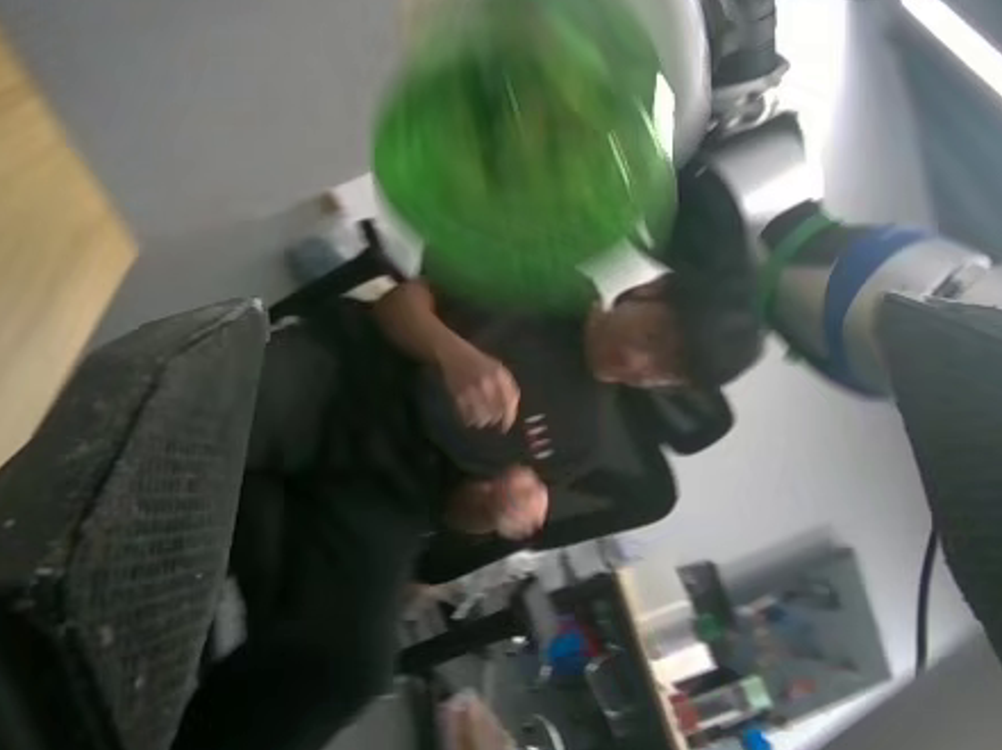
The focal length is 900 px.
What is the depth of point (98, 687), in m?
0.062
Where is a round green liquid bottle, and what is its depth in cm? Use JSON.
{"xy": [525, 130], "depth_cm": 13.4}
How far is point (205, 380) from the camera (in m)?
0.084
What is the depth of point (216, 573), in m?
0.087
